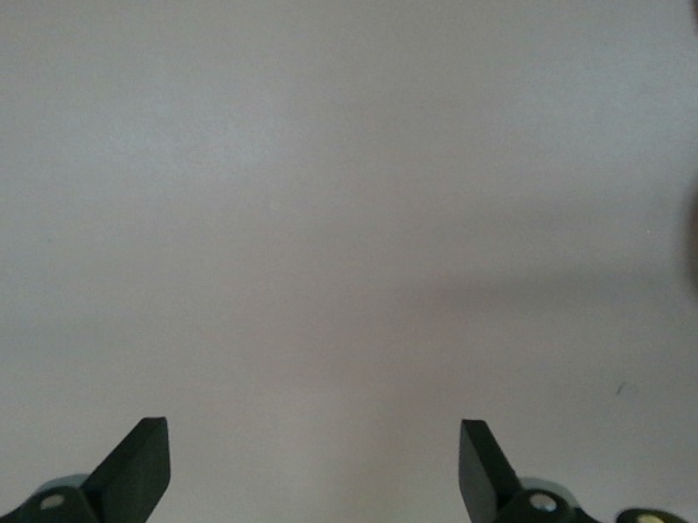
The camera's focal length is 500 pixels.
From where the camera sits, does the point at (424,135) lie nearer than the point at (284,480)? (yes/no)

yes

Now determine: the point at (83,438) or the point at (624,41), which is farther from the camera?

the point at (83,438)

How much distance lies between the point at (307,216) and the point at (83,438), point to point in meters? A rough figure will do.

roughly 0.43m

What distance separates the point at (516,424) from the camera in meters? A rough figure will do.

roughly 0.64m

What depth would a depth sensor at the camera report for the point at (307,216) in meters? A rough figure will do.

roughly 0.60m

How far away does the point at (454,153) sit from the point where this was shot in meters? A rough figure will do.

roughly 0.58m

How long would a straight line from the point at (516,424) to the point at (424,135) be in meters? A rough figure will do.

roughly 0.39m

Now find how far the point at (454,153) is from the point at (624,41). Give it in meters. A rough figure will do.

roughly 0.22m

